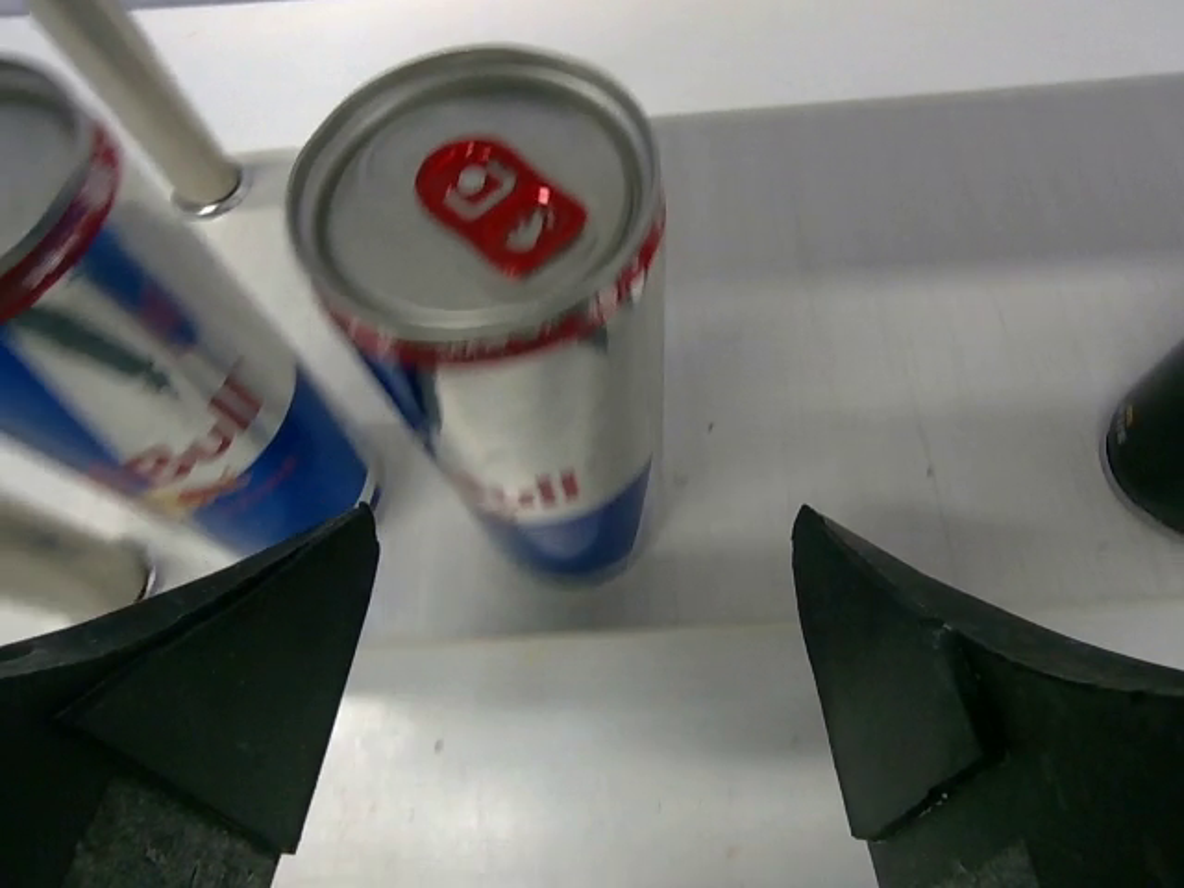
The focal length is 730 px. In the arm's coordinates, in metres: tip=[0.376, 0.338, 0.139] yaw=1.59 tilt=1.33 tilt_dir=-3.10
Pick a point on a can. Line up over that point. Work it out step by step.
Can: pixel (478, 211)
Spot straight below the gripper: (581, 530)
Gap right in the picture ≈ -0.005 m
Gap up in the picture ≈ 0.020 m
Picture right, in the arm's axes = (cos(yaw), sin(yaw)) = (cos(1.59), sin(1.59)) = (-0.019, 1.000)
Picture up, in the arm's axes = (-sin(yaw), cos(yaw)) = (-1.000, -0.019)
Move = gap right × picture right + gap up × picture up = -0.005 × (-0.019, 1.000) + 0.020 × (-1.000, -0.019) = (-0.020, -0.005) m
New position = tip + move = (0.376, 0.338) + (-0.020, -0.005) = (0.356, 0.333) m
Distance to move = √((-0.020)² + (-0.005)²) = 0.021 m
Lined up before moving (within 0.02 m)? 0.021 ≥ 0.02, so no
